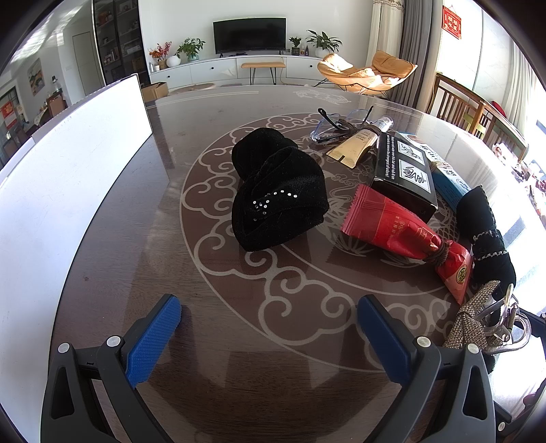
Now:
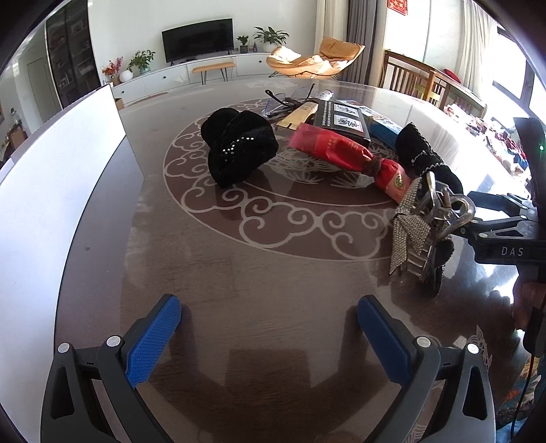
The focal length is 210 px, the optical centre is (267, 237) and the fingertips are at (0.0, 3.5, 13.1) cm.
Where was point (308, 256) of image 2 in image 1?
[333, 362]
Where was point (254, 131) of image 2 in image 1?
[299, 181]
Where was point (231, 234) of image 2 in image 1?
[248, 317]
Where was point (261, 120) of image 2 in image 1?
[309, 163]
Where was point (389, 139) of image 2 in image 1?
[451, 195]
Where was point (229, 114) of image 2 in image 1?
[270, 139]
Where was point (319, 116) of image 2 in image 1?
[381, 159]
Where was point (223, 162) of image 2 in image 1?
[251, 221]
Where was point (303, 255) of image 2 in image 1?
[328, 361]
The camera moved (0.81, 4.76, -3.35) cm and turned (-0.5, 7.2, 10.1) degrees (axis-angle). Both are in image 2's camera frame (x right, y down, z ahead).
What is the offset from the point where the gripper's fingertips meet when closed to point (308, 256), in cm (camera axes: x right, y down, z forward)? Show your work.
Match in image 1: (333, 362)
Lens distortion: too large to triangulate
Depth by eye ~ 13.1 cm
Right of the camera = (x - centre x) * depth / focal length = (308 - 267) * 13.1 / 210 = 2.6 cm
Down from the camera = (y - centre y) * depth / focal length = (256 - 237) * 13.1 / 210 = 1.2 cm
Offset = (right, down, depth) - fingertips = (2.6, 1.2, 13.1) - (0.0, 3.5, 13.1) = (2.6, -2.3, 0.0) cm
Between the fingers? no
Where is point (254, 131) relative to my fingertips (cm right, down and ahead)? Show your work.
Match in image 1: (299, 181)
Lens distortion: too large to triangulate
Depth by eye ~ 14.6 cm
Right of the camera ~ -1.0 cm
Down from the camera ~ -8.1 cm
Offset = (right, down, depth) - fingertips = (-1.0, -8.1, 14.6) - (0.0, 3.5, 13.1) = (-1.0, -11.6, 1.5) cm
Between the fingers? no
